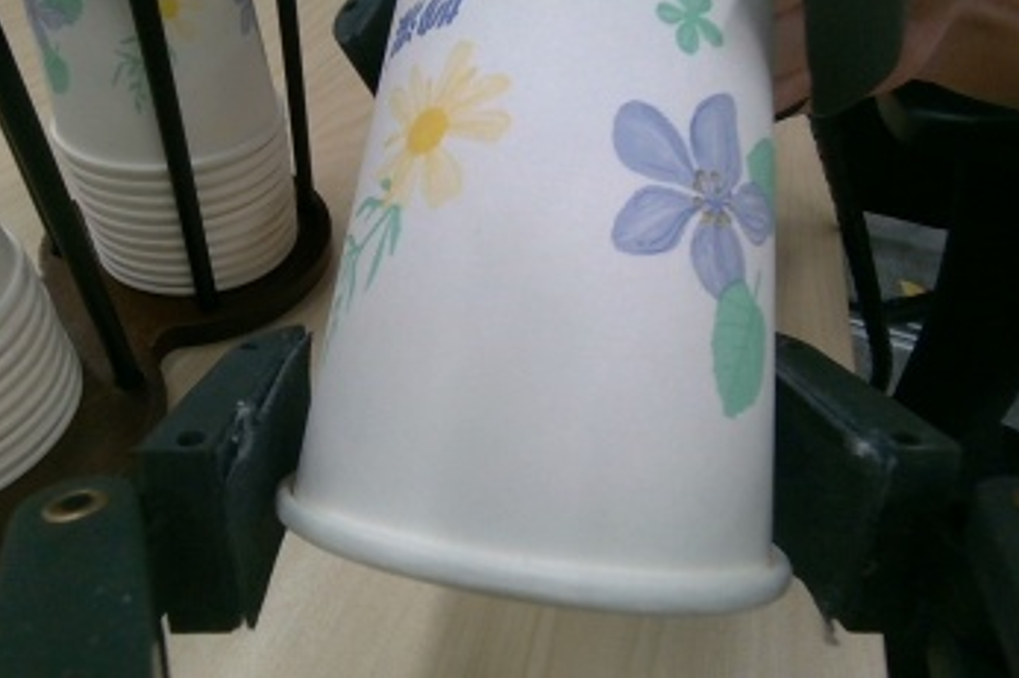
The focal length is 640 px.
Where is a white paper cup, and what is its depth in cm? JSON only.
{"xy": [538, 450], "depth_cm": 5.3}
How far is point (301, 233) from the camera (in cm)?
25.3
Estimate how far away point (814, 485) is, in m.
0.067
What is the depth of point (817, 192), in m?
0.340
